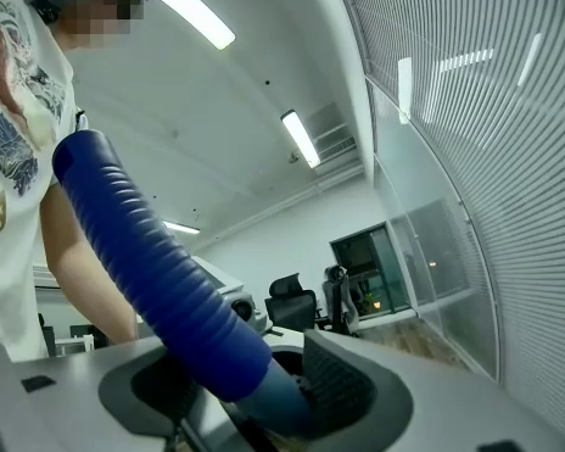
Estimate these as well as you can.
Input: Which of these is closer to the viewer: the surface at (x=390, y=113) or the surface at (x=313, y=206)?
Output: the surface at (x=390, y=113)
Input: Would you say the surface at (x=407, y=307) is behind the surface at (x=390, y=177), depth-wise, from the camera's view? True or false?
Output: true
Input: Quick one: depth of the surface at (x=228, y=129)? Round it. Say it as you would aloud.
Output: two hundred ninety centimetres
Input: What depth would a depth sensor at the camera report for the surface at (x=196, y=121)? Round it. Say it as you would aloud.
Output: two hundred fifty-four centimetres
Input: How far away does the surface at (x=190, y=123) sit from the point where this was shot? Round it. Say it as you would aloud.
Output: two hundred fifty-three centimetres
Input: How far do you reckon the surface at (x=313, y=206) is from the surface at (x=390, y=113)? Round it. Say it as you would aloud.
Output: two hundred ninety-nine centimetres
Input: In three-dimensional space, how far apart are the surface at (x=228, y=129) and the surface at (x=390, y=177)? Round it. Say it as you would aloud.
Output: two hundred sixty-four centimetres
